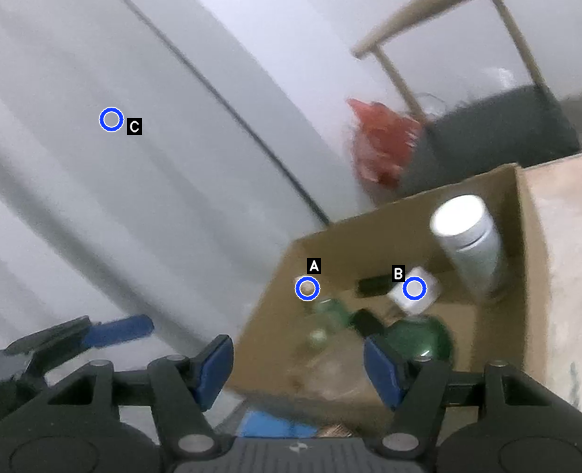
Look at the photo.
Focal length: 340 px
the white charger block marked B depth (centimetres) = 36.3
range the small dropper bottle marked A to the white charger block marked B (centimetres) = 12.4
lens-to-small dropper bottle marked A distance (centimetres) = 40.4
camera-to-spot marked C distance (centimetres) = 104.9
